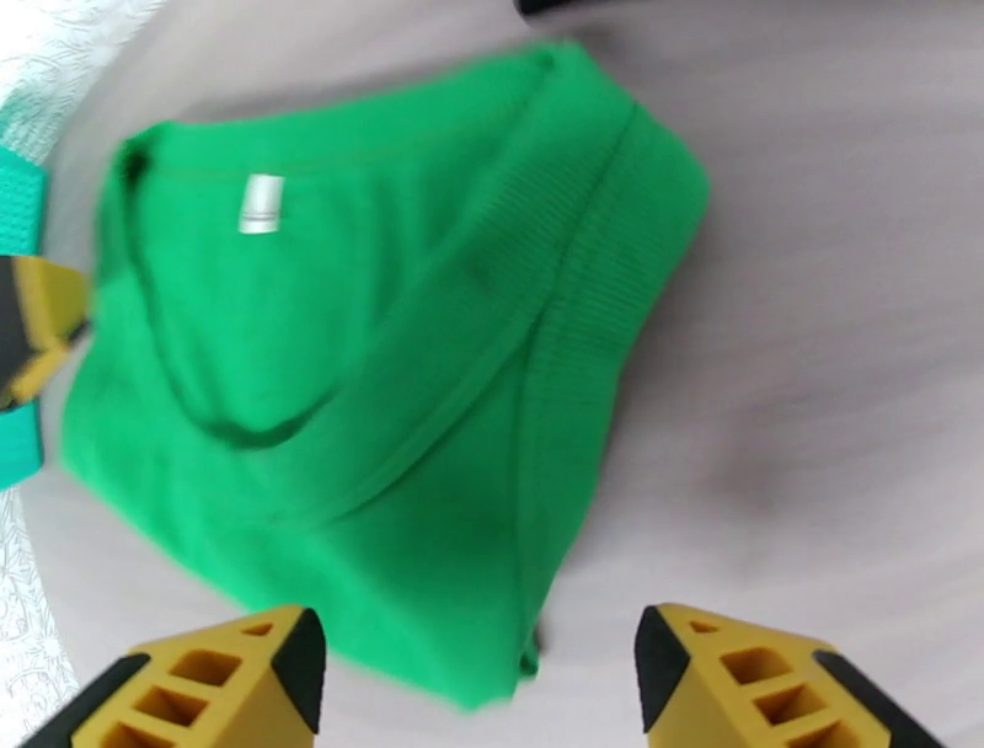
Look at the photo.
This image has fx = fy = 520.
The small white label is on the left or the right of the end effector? Left, I think.
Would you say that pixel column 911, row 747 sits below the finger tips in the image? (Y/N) Y.
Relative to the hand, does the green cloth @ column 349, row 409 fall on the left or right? Looks like left.
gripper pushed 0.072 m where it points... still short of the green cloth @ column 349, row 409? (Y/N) N.
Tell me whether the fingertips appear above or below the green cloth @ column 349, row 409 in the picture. The fingertips appear below the green cloth @ column 349, row 409 in the picture.
